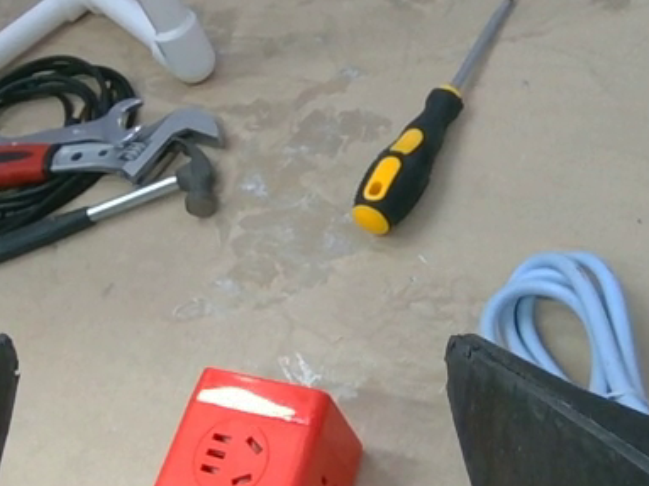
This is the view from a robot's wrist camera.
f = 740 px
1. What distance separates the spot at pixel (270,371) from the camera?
About 36.7 cm.
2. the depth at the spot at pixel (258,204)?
Its depth is about 43.7 cm.
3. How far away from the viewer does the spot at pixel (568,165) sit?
The depth is 38.9 cm.
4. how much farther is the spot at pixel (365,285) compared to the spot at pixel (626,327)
The gap is 8.3 cm.
